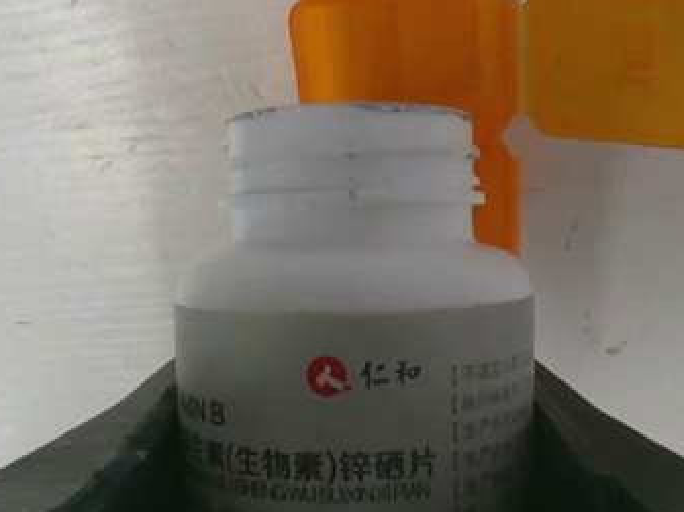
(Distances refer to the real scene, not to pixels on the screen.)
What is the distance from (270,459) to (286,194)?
32mm

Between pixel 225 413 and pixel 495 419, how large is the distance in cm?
3.3

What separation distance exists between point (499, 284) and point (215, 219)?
0.095 metres

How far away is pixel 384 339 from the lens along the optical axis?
0.090m

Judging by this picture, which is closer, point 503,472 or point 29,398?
point 503,472

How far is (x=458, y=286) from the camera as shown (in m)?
0.094

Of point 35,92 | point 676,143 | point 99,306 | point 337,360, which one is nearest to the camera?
point 337,360

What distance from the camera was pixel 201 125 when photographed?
0.170 m

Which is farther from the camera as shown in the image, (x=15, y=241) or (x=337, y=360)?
(x=15, y=241)

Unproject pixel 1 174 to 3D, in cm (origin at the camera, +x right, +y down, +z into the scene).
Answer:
(-7.5, -1.8, 17.7)

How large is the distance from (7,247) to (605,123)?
134 mm

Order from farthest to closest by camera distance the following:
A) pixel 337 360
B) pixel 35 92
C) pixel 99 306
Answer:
pixel 99 306, pixel 35 92, pixel 337 360

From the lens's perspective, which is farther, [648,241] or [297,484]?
[648,241]

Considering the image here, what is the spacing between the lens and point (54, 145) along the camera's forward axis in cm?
17.4

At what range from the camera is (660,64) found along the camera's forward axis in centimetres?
12.5

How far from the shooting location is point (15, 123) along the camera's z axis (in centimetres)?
17.2

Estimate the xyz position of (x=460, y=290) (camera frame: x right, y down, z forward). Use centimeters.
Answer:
(1.4, 0.4, 9.4)

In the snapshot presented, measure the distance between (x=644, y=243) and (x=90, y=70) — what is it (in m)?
0.126

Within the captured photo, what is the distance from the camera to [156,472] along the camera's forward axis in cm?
9.7

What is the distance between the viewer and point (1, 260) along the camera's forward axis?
0.612 feet

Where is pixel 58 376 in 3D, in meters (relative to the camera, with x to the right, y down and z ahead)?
(-0.071, 0.030, 0.201)

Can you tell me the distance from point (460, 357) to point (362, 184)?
24 mm

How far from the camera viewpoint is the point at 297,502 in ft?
0.300
